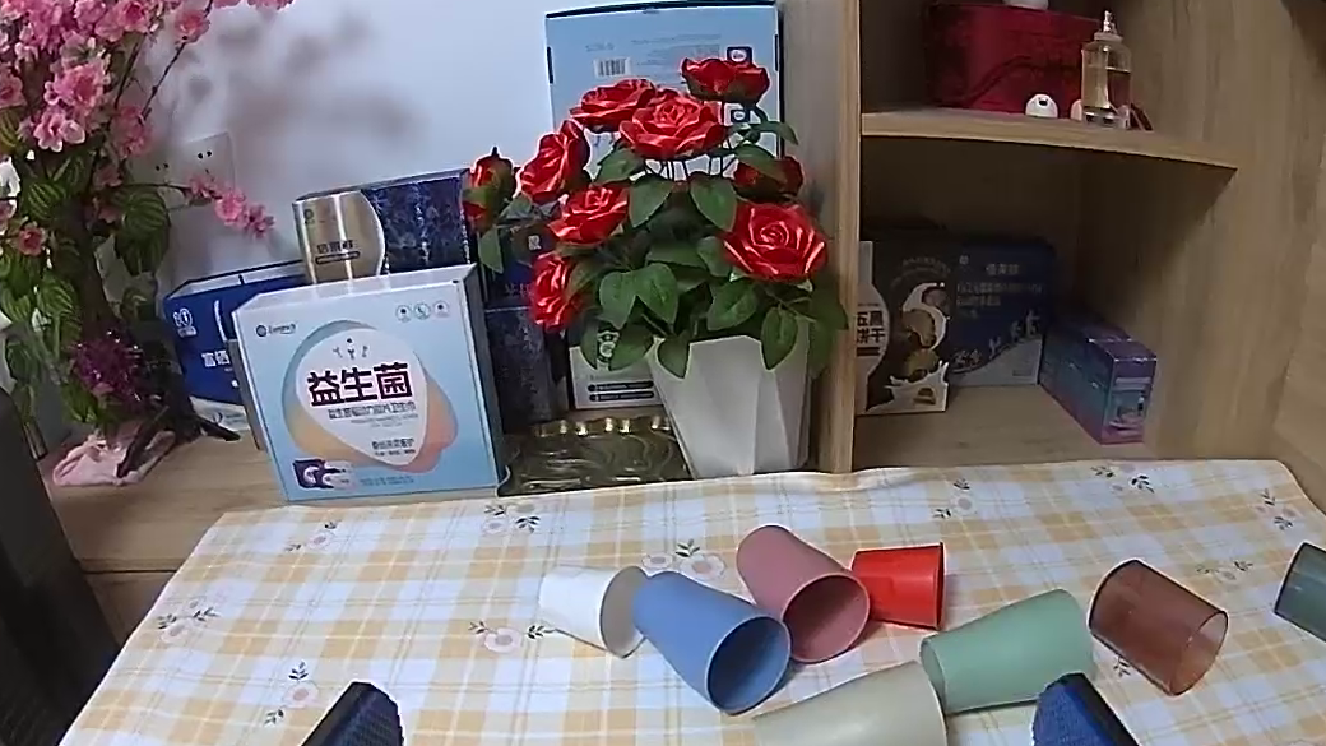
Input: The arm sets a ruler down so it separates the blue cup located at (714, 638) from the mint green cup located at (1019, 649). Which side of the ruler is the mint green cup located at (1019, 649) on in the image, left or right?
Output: Right.
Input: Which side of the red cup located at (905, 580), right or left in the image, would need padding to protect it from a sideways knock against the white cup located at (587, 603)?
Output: Left.
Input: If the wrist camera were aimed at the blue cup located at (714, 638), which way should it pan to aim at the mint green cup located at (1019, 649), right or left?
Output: Right.
